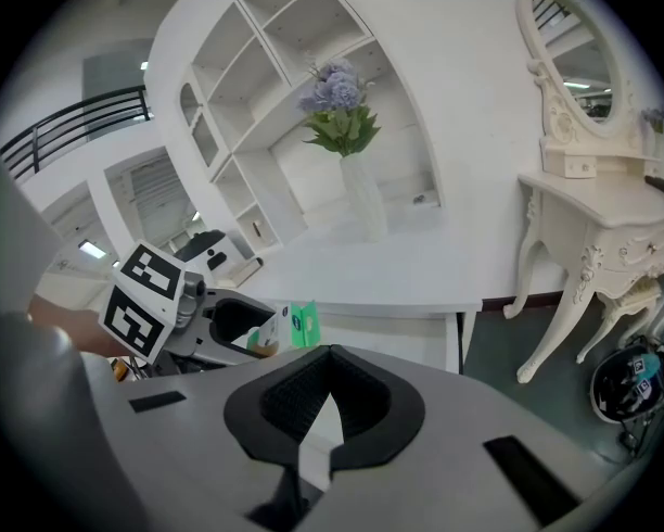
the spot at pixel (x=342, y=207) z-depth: 0.775 meters
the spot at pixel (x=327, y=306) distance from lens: 0.288 meters
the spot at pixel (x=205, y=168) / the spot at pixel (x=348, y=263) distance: 0.945 meters
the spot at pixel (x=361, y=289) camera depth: 0.273 meters
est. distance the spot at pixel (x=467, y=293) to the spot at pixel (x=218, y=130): 0.987 meters
